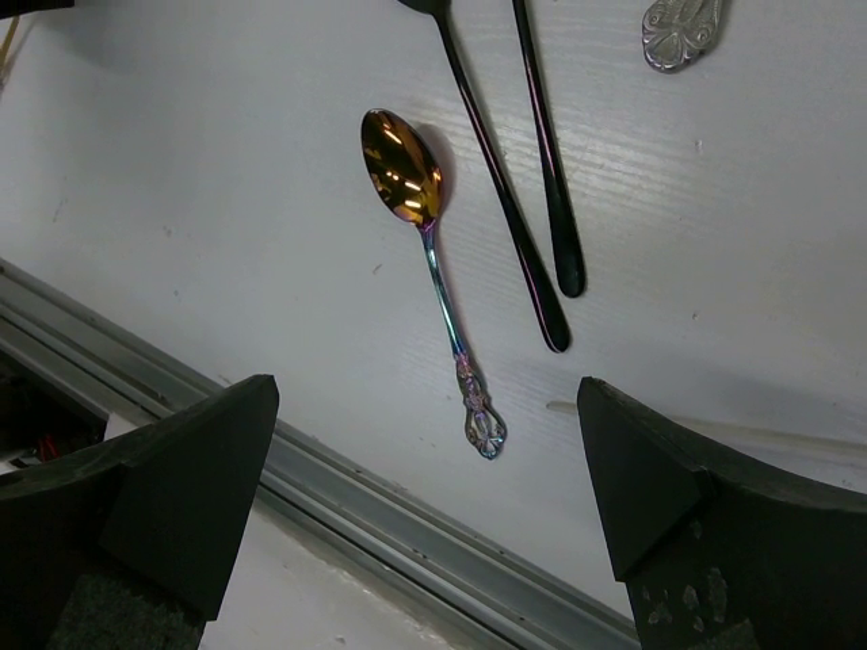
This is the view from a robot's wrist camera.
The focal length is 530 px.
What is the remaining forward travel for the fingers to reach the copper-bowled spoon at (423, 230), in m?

0.107

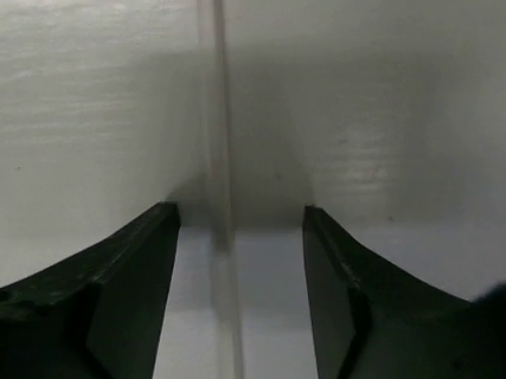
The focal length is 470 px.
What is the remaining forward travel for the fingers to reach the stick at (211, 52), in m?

0.026

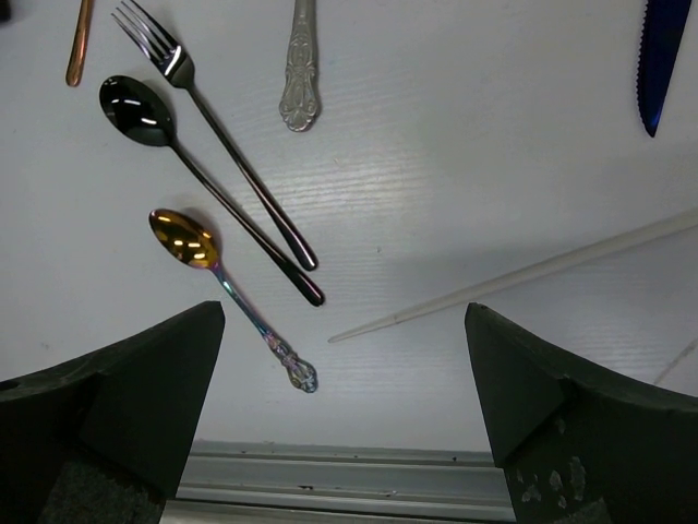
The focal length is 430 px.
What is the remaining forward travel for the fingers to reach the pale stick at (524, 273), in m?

0.073

